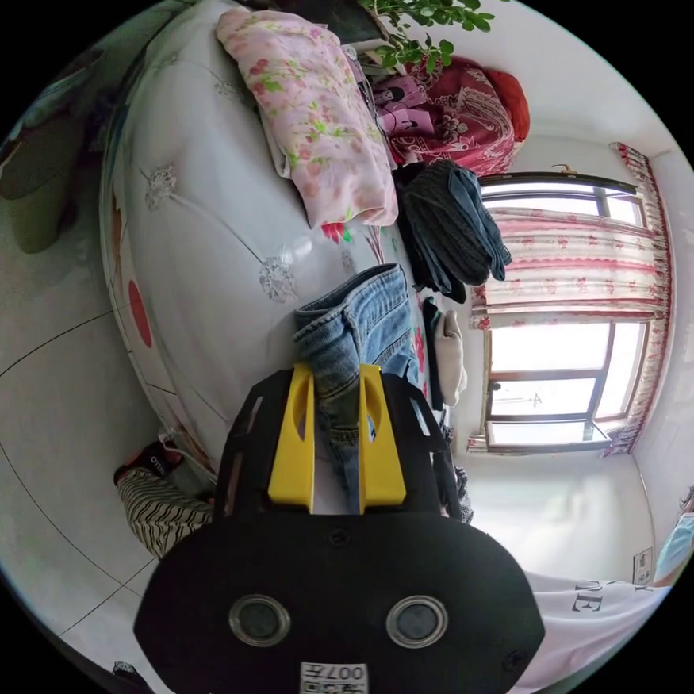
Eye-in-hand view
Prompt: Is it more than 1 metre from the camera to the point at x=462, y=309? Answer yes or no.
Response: yes

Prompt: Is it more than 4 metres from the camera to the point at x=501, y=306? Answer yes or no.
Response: no

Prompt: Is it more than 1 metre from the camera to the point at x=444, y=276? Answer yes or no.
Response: no

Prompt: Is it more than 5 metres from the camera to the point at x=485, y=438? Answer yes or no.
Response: no

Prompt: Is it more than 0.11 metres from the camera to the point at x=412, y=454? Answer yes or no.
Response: no

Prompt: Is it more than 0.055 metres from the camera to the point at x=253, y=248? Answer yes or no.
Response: yes

